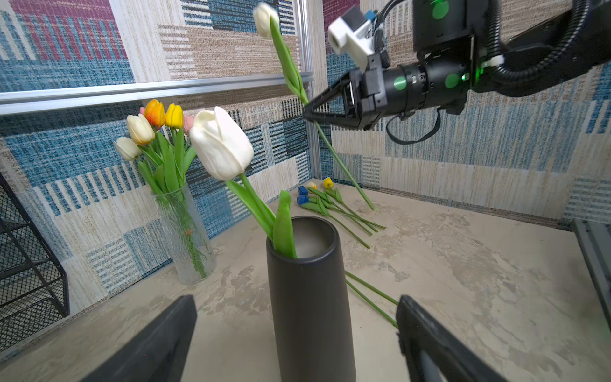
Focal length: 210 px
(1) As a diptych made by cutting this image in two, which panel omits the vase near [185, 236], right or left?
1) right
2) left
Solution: 1
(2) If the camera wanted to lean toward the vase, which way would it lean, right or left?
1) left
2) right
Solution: 1
